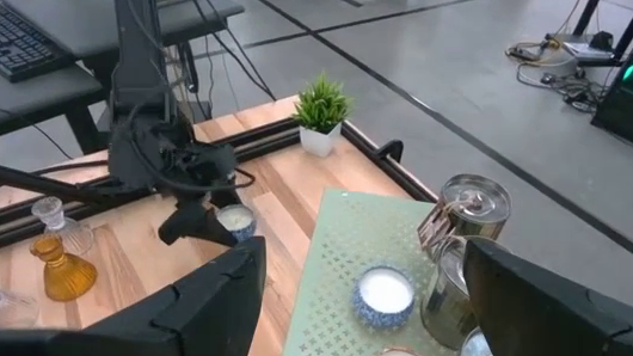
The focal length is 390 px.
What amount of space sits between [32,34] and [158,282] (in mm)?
828

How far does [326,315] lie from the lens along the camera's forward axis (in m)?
0.40

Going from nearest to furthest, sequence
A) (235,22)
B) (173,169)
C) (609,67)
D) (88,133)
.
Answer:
(173,169) < (88,133) < (609,67) < (235,22)

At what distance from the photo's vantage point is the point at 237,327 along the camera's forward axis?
8.3cm

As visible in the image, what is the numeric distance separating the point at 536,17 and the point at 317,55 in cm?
264.4

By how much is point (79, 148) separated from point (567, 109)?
3.04 meters

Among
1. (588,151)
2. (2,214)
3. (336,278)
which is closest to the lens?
(336,278)

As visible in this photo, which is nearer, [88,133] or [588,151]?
[88,133]

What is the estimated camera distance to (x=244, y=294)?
8.6cm

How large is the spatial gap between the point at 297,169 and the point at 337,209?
30.6 centimetres

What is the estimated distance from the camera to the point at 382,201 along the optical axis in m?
0.52

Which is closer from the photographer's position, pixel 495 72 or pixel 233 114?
pixel 233 114

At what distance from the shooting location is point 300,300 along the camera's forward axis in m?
0.41

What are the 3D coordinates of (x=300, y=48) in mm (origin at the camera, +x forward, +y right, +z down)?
(3342, -134, -1105)

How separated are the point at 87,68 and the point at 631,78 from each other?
2.94 m

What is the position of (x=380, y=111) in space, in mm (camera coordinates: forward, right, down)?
(2634, 437, -449)

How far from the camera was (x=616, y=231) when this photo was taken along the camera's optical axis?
1871mm

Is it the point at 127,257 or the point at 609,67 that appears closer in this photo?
the point at 127,257

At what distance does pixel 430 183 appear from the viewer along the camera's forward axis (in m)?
2.10

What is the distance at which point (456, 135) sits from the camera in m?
2.46

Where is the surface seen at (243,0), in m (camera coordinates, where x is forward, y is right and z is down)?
(4.180, -0.776, -1.883)

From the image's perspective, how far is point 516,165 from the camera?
2243mm

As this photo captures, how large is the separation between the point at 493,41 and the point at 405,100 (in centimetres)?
155.5
